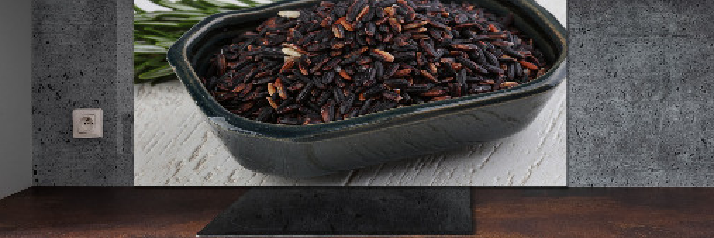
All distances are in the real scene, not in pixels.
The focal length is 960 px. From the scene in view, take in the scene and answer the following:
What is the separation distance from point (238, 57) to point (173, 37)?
21cm

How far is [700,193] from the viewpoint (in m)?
2.20

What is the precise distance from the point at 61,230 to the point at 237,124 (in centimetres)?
46

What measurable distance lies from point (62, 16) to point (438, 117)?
38.6 inches

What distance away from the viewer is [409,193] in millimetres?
2267

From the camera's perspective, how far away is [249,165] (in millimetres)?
2379

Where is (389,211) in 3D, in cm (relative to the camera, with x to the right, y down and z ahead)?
(7, 19, 202)

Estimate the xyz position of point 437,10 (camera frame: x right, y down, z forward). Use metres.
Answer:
(0.19, -0.26, 2.28)

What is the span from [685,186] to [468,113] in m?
0.61

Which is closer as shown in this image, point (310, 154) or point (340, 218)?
point (340, 218)

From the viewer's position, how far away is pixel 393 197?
7.25ft

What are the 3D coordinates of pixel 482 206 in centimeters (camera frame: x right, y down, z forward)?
(27, 19, 209)

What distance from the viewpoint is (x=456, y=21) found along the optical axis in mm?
2251

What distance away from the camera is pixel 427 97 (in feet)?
7.29

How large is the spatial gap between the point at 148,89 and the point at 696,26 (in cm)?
136

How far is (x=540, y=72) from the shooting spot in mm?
2230

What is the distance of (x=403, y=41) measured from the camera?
7.37 ft

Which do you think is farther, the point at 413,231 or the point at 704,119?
the point at 704,119

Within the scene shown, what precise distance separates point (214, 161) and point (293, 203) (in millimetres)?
352

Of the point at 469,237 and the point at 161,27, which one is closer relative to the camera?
the point at 469,237

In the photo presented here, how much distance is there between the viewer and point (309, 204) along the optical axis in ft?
6.98
